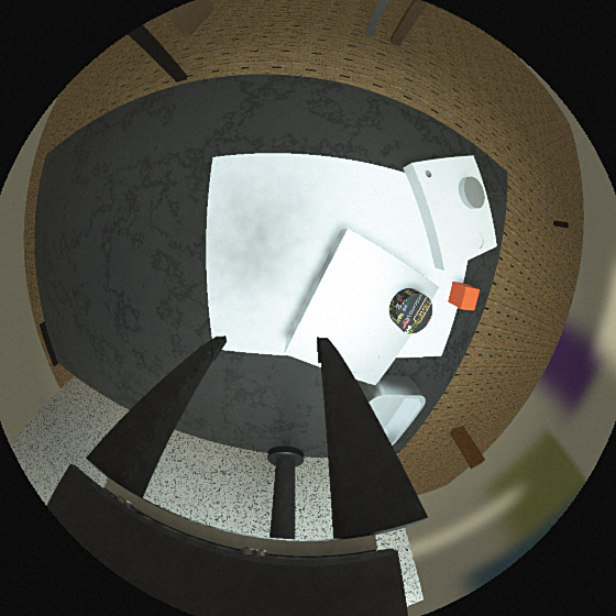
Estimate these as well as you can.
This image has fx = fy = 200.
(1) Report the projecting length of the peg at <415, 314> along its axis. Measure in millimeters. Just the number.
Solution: 25
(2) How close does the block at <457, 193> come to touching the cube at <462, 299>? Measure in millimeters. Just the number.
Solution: 35
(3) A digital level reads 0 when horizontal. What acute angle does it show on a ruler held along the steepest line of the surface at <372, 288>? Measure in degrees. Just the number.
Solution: 0
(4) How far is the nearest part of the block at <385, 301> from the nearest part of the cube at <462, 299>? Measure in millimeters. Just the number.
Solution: 59
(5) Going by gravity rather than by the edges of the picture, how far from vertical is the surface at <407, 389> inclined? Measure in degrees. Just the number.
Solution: 2
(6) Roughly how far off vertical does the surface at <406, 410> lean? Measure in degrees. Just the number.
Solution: 1
